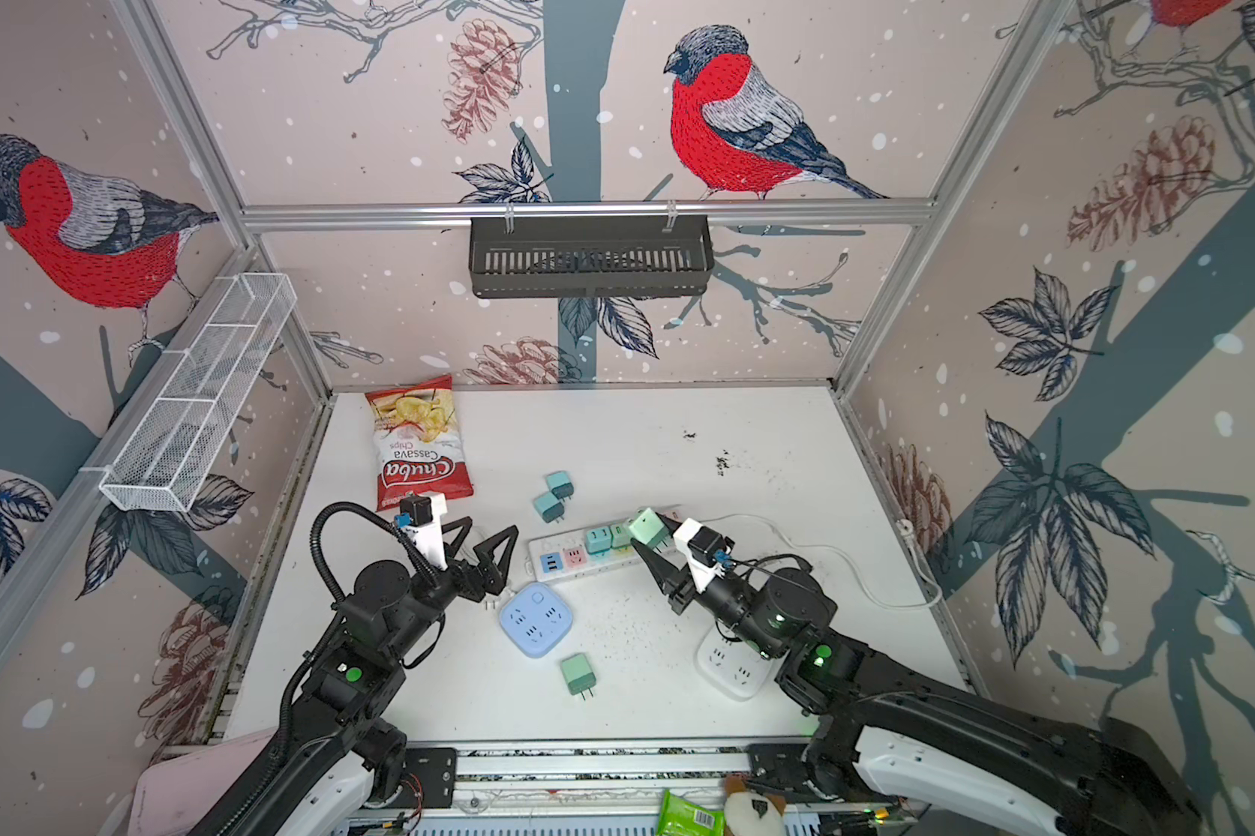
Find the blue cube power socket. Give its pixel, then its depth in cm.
(534, 615), 87.7 cm
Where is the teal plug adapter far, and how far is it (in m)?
(559, 481), 1.045 m
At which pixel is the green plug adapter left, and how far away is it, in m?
(581, 680), 0.815 m
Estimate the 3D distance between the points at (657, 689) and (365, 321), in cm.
89.4
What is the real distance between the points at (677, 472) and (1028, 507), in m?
0.525
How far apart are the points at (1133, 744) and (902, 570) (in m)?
0.501
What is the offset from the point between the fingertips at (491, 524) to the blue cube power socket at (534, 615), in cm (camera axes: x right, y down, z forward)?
5.4, 16.8, 13.1
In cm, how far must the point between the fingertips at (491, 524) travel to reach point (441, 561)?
10.6
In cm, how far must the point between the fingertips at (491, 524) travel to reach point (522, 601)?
20.9
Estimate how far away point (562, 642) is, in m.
0.871
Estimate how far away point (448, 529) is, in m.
0.747
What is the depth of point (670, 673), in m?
0.841
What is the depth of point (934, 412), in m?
0.939
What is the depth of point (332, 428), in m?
1.176
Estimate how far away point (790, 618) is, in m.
0.541
